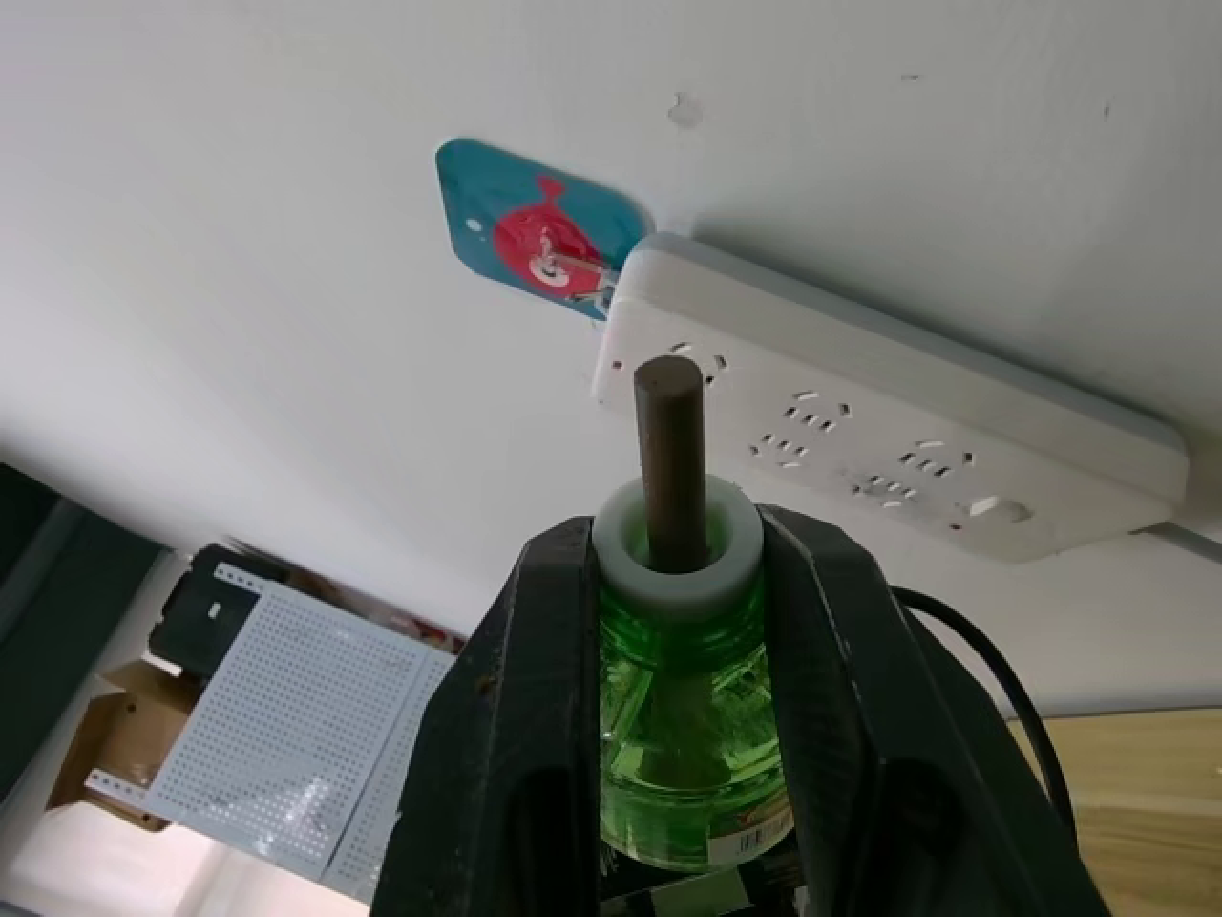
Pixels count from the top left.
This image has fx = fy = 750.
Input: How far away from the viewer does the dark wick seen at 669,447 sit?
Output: 8.0 cm
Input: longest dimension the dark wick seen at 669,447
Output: 2.5 cm
